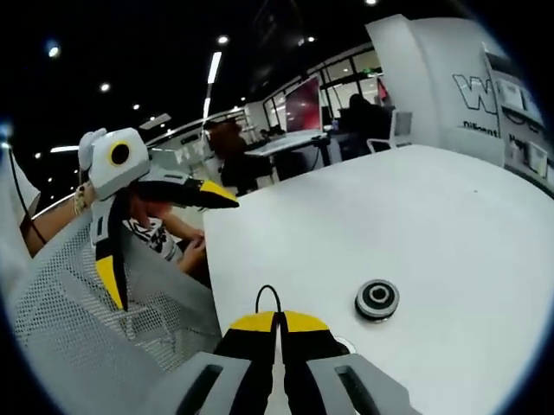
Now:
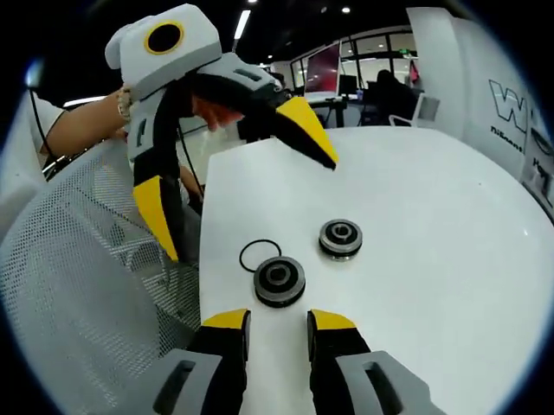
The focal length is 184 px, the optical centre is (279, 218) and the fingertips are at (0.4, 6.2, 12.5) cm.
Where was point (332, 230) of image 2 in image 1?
[370, 294]
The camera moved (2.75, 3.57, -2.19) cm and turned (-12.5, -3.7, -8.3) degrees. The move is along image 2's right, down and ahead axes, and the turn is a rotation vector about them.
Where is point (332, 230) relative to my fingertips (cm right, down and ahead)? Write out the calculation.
Same point in image 1: (370, 294)
Lens distortion: too large to triangulate
Depth ≈ 16.7 cm
Right of the camera ≈ 5.0 cm
Down from the camera ≈ 1.1 cm
From the fingertips = (right, down, depth) - fingertips = (5.0, 1.1, 16.7) - (0.4, 6.2, 12.5) = (4.6, -5.1, 4.2) cm
Is that point where the fingertips would close? no
